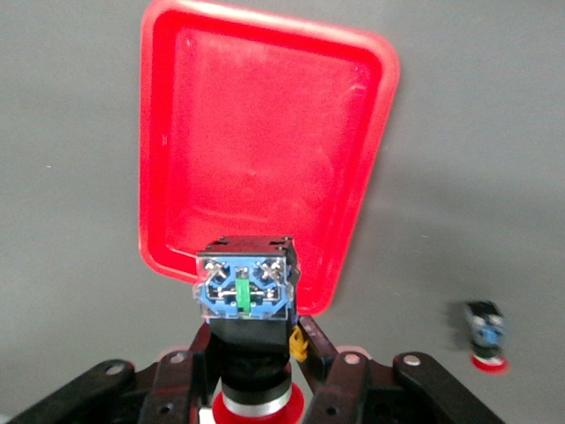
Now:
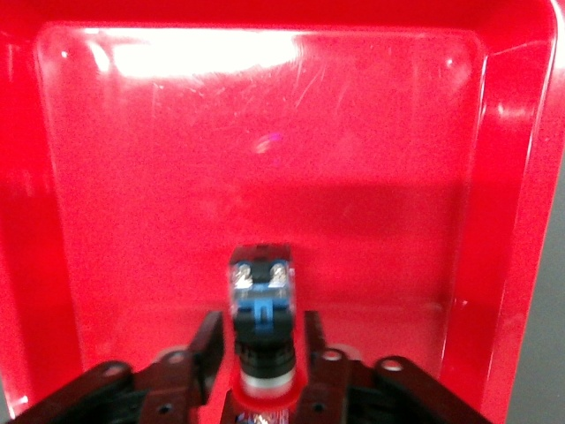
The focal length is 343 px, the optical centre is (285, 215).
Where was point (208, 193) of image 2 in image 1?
[238, 117]
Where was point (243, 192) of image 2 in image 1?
[253, 119]
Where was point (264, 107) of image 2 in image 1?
[268, 82]
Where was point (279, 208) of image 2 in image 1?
[267, 130]
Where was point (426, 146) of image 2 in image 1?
[339, 114]
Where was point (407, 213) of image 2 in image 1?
[326, 145]
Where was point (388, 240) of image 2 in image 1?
[315, 157]
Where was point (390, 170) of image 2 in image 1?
[321, 123]
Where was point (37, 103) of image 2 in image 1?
[173, 62]
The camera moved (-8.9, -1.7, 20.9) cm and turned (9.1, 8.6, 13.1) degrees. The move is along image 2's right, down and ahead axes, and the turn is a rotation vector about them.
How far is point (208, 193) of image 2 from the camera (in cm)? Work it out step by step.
In image 1: (238, 117)
Lens distortion: small
Without the rotation = (238, 117) rotated by (-9.1, -8.6, -13.1) degrees = (171, 190)
Parallax in x = 171 - 208 = -37 px
Pixels from centre = 171 - 285 = -114 px
Depth = (focal length · move right - pixels from centre · move ahead) / parallax = (343 · (-8.9) - (-114) · 20.9) / (-37) = (-3052.7 - (-2382.6)) / (-37) = -670.1 / (-37) = 18.1 cm
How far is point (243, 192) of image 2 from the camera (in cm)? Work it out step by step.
In image 1: (253, 119)
Lens distortion: small
Without the rotation = (253, 119) rotated by (-9.1, -8.6, -13.1) degrees = (187, 189)
Parallax in x = 187 - 243 = -56 px
Pixels from centre = 187 - 285 = -98 px
Depth = (focal length · move right - pixels from centre · move ahead) / parallax = (343 · (-8.9) - (-98) · 20.9) / (-56) = (-3052.7 - (-2048.2)) / (-56) = -1004.5 / (-56) = 17.9 cm
